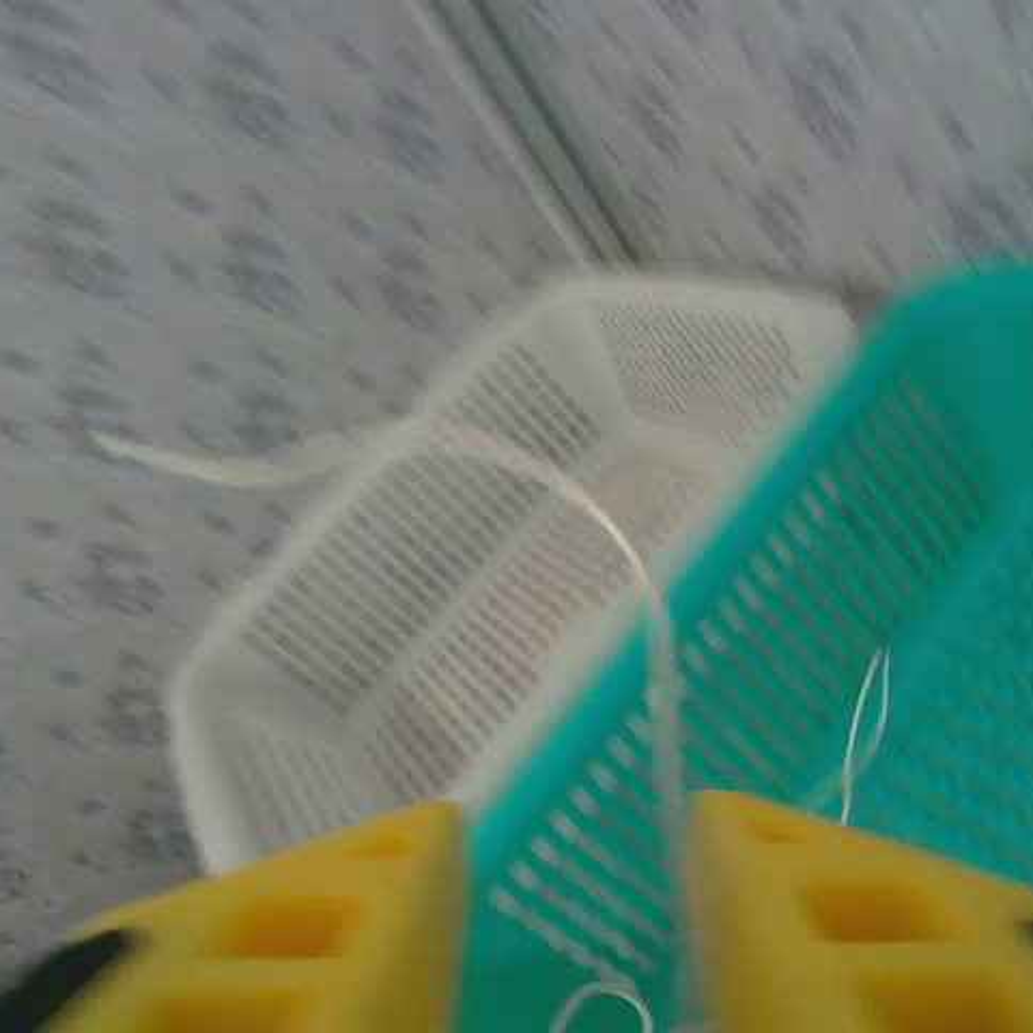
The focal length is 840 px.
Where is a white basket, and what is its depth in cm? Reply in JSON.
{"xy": [425, 625], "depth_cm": 53.5}
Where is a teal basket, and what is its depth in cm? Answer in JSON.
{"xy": [1012, 504], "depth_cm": 36.0}
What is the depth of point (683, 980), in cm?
31.4
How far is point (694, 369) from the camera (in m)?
0.468
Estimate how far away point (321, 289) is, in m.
0.475
